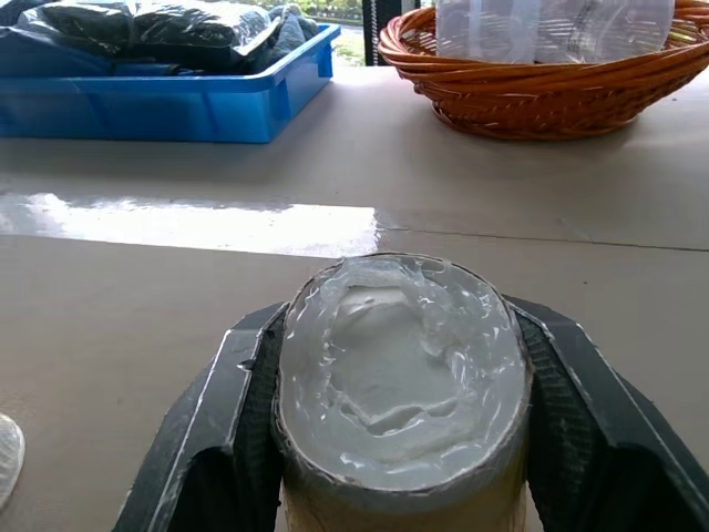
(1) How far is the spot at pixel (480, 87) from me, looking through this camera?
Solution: ~11.8 inches
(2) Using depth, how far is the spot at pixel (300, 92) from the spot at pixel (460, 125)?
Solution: ~6.5 inches
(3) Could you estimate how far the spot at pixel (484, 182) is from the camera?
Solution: ~11.8 inches
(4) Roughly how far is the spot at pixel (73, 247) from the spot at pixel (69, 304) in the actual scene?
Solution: ~2.4 inches
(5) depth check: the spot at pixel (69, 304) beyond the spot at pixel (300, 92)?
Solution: no
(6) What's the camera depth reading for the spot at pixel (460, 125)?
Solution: ~14.5 inches
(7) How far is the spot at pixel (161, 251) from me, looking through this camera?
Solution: ~10.4 inches
